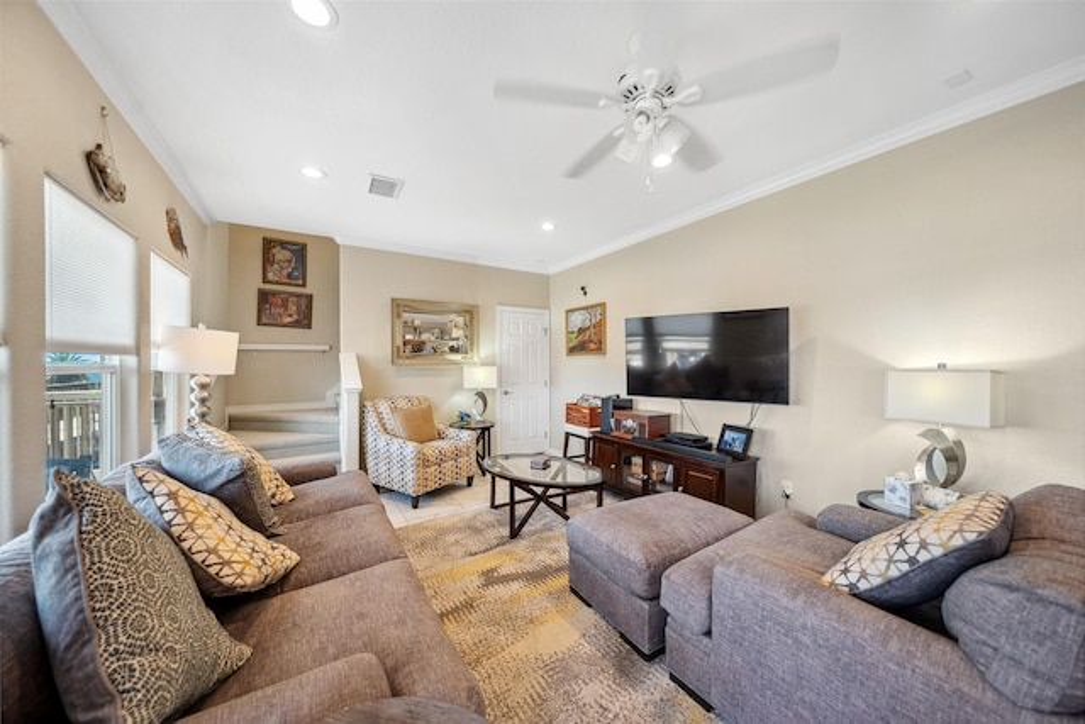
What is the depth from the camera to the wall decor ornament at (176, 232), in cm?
262.3
